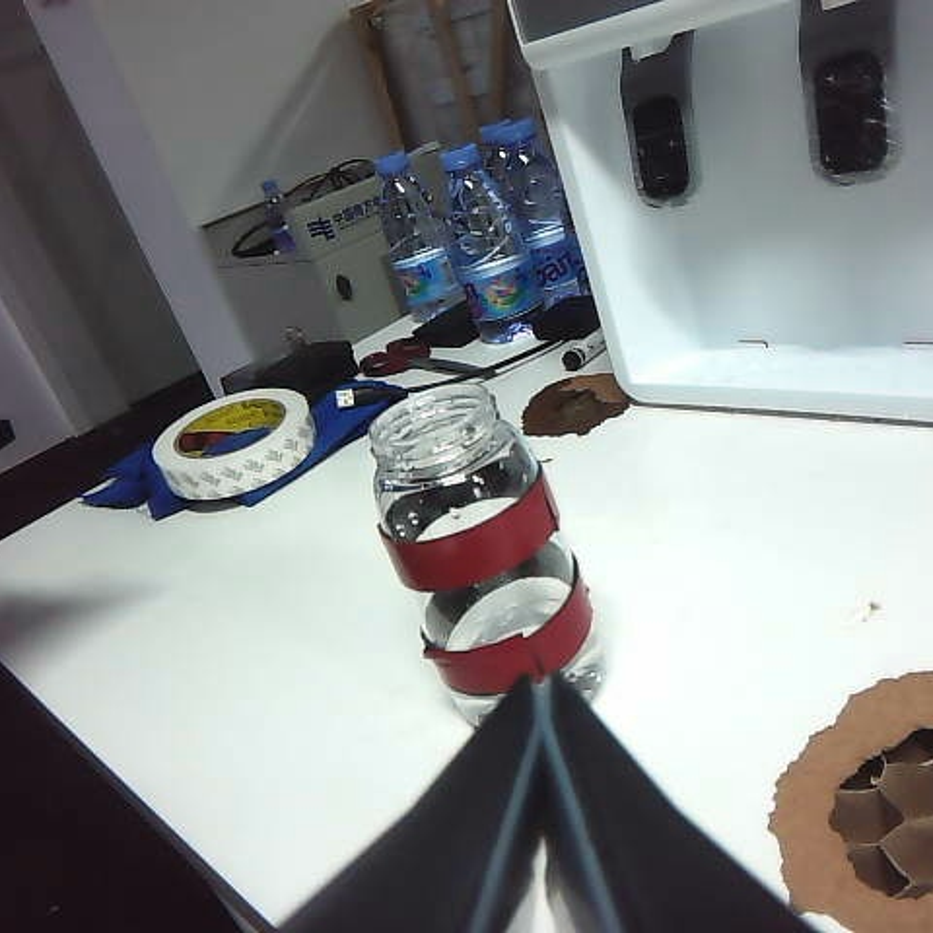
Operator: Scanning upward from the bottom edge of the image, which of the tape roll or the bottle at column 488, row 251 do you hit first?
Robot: The tape roll.
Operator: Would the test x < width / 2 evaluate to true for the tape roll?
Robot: Yes.
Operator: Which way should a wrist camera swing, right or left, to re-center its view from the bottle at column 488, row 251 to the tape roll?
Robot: Left.
